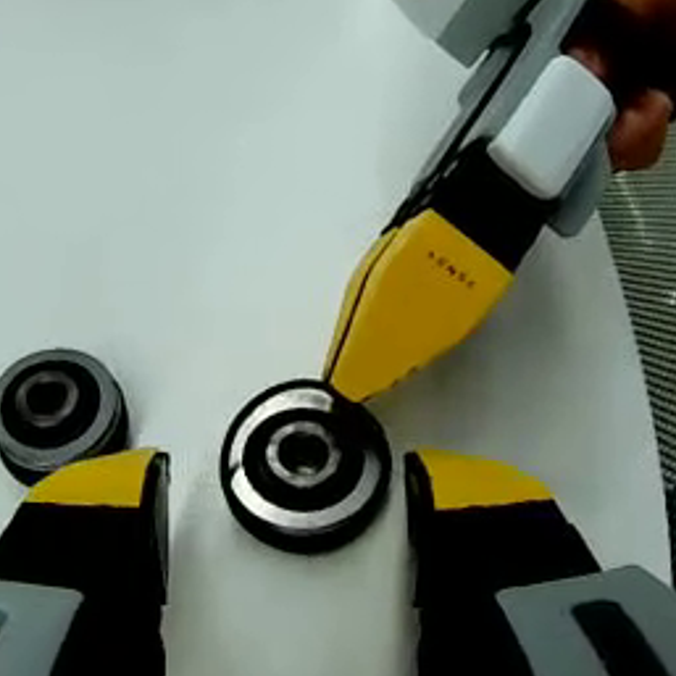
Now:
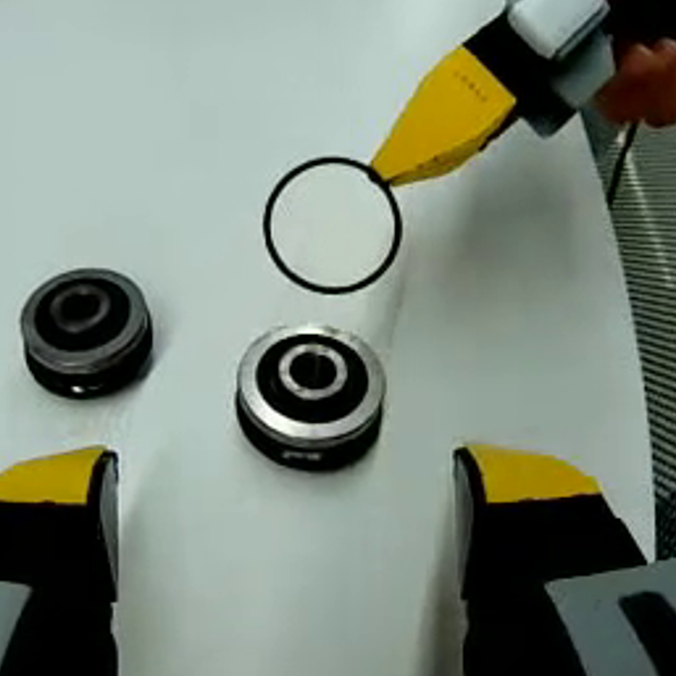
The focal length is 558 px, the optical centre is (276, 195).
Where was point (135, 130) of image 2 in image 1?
[91, 173]
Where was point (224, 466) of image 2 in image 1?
[216, 542]
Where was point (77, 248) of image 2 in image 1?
[41, 318]
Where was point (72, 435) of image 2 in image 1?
hidden
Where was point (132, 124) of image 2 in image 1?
[88, 167]
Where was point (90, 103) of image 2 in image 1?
[43, 146]
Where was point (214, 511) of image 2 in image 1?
[214, 601]
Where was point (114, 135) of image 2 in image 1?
[70, 181]
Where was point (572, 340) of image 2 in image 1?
[569, 373]
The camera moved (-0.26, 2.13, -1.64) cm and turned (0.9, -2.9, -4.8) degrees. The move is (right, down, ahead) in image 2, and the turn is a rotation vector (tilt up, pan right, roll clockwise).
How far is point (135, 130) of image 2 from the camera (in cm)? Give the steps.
In image 1: (91, 173)
Lens distortion: too large to triangulate
Depth by eye ≈ 29.5 cm
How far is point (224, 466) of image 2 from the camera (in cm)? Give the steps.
In image 1: (216, 542)
Lens distortion: too large to triangulate
Depth by eye ≈ 14.5 cm
